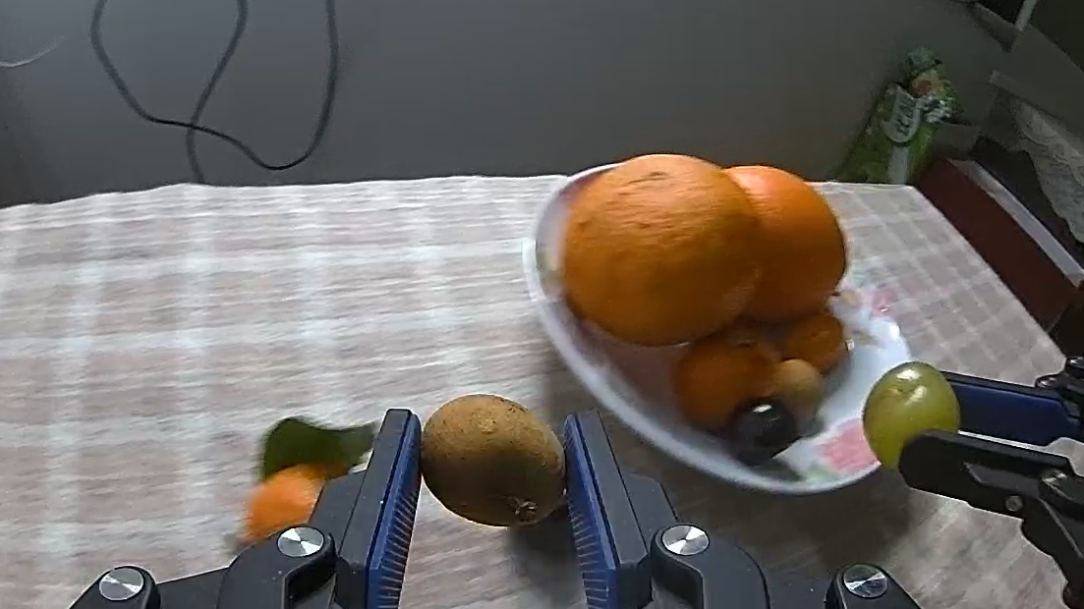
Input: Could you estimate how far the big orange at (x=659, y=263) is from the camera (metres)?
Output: 0.179 metres
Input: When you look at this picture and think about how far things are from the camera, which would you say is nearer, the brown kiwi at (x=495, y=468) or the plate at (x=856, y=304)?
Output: the brown kiwi
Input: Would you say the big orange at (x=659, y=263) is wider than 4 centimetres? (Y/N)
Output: Y
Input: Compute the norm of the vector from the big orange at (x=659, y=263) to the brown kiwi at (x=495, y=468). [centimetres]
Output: 9.5 centimetres
